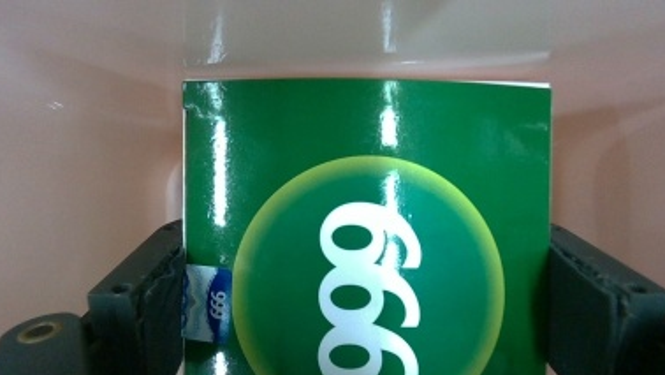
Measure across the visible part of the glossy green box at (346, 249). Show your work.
True size ≈ 7.2 cm
Edge pixels: (188, 249), (547, 251)
Size in pixels = √((547 − 188)² + (251 − 249)²) = 359 px
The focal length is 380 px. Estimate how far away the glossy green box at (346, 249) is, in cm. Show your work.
Distance from the camera = focal length × true size ÷ size in pixels = 380 × 7.2 ÷ 359 = 7.6 cm
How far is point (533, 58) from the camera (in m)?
0.163
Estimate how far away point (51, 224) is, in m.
0.164
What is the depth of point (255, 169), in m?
0.076
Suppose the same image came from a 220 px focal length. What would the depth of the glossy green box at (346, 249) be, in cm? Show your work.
Distance from the camera = focal length × true size ÷ size in pixels = 220 × 7.2 ÷ 359 = 4.4 cm
